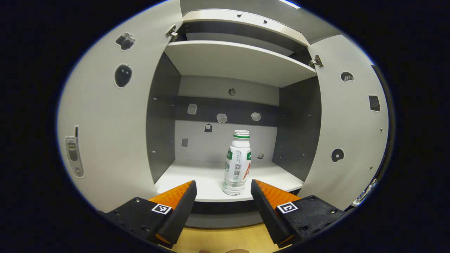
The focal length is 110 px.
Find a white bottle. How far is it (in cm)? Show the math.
Location: (237, 162)
Edge pixels: (225, 161), (250, 164)
Span in the image = √((250 − 225)² + (164 − 161)²) = 25 px
True span ≈ 6.2 cm
Distance from the camera = focal length × true span / span in the image = 110 × 6.2 / 25 = 27.3 cm
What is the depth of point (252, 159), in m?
0.558
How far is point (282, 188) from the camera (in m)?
0.288
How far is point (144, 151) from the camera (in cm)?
19.2
